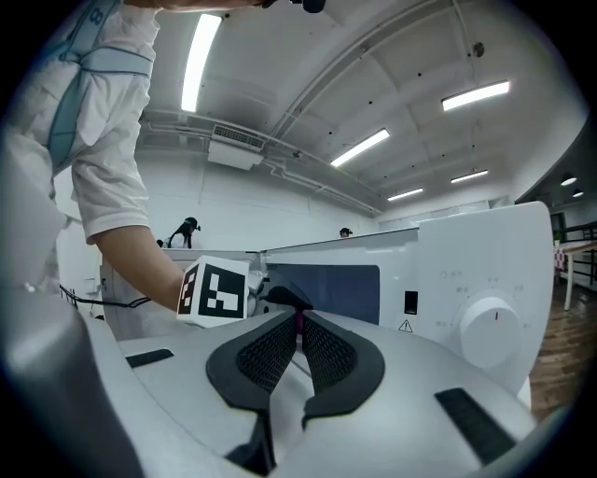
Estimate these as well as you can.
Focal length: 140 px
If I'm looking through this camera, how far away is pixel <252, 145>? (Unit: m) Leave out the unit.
2.066
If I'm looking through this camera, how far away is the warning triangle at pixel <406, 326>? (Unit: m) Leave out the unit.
0.103
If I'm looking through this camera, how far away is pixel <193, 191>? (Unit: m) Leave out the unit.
2.140
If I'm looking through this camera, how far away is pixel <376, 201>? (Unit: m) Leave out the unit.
5.637
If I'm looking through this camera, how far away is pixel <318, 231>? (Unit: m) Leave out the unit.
3.740
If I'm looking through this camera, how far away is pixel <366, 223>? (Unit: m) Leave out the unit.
5.269
